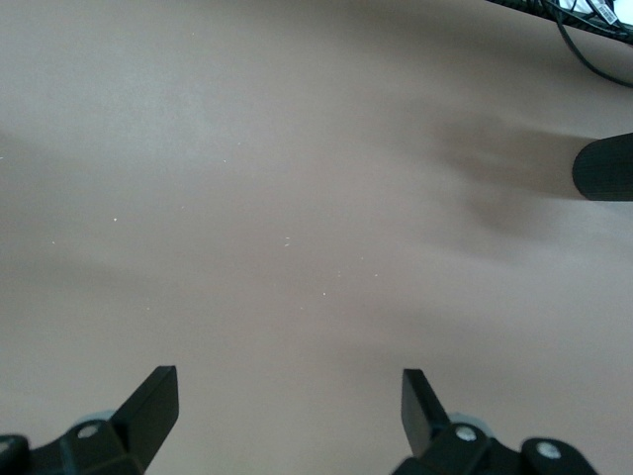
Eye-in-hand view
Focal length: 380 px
The photo places point (312, 64) at a depth of 57.3 centimetres.
Point (278, 329) sits 61.6 centimetres from the camera.
Out of point (102, 222) and point (115, 415), closest to the camera is point (115, 415).
From where the picture was taken, point (616, 323) is about 62.7 centimetres away.
Point (64, 159) sits 58.0 centimetres from the camera.
Point (379, 206) lies at roughly 59.8 centimetres from the camera.
